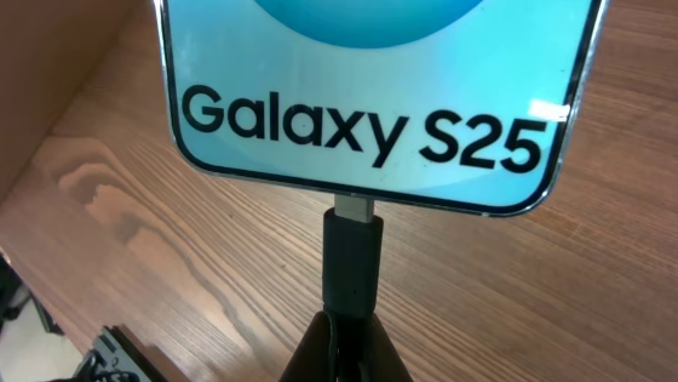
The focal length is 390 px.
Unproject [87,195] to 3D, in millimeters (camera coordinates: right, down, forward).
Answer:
(-396, 7, 624)

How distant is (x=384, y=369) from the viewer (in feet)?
0.213

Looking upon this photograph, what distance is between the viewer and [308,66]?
0.062 m

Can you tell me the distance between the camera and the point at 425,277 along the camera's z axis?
1.276 ft

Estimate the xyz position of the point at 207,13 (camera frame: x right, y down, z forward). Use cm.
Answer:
(-2.1, -2.9, 6.3)

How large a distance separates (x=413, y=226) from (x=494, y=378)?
0.156 meters

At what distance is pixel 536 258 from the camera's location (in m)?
0.356

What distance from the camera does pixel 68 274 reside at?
58.2cm

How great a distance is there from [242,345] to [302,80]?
43.2 cm

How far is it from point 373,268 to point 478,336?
0.314 meters

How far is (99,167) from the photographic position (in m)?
0.636

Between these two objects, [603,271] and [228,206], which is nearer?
[603,271]

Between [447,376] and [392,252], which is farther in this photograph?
[392,252]

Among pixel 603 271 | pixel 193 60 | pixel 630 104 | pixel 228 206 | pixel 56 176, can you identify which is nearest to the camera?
pixel 193 60

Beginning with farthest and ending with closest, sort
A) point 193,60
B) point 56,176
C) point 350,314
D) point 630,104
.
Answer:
1. point 56,176
2. point 630,104
3. point 350,314
4. point 193,60

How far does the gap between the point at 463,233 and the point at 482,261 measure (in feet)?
0.107

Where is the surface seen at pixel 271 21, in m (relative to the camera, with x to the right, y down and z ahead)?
(-0.010, -0.027, 0.061)

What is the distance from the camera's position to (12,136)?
2.228 ft

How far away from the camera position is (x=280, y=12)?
2.37 inches

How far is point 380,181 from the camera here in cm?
6.7

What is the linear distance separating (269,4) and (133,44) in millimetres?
791

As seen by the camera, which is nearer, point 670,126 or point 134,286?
point 670,126

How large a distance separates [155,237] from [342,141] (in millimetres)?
541
